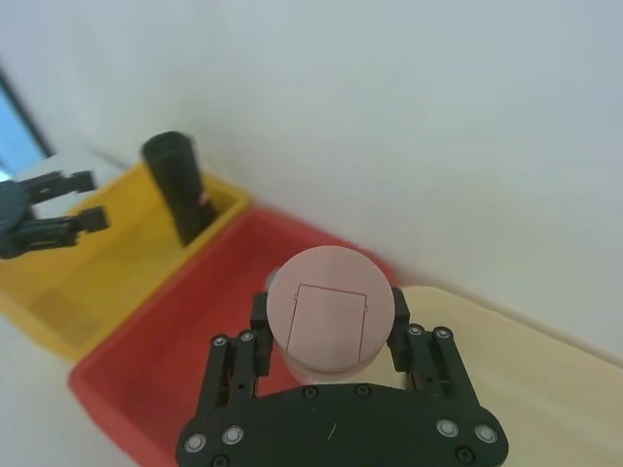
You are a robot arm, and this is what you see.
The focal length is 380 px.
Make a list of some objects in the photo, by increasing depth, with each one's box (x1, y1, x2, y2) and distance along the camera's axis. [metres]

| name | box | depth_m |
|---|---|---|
| beige bin | [351, 287, 623, 467] | 0.322 |
| black bottle | [141, 131, 217, 245] | 0.357 |
| red bin | [69, 209, 357, 467] | 0.365 |
| yellow bin | [0, 163, 250, 361] | 0.439 |

